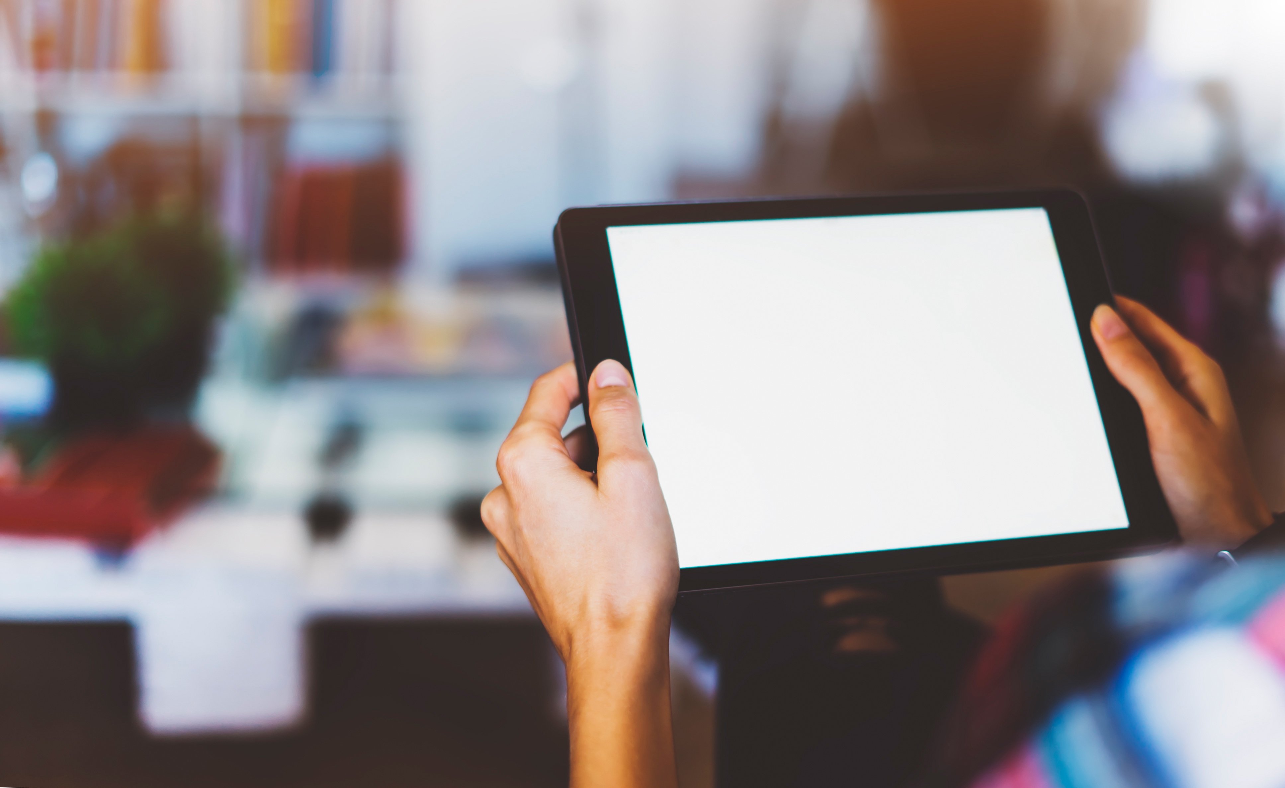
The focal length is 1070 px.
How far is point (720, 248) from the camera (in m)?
0.438
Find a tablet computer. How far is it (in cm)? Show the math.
Position in the image: (868, 379)
Endpoints: (569, 307), (1145, 451)
Size in the image = √((1145 − 569)² + (451 − 307)²) = 594 px
Actual size ≈ 24.3 cm
Depth = focal length × actual size / size in the image = 1070 × 24.3 / 594 = 43.8 cm
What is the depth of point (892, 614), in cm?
45.0
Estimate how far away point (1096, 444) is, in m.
0.458
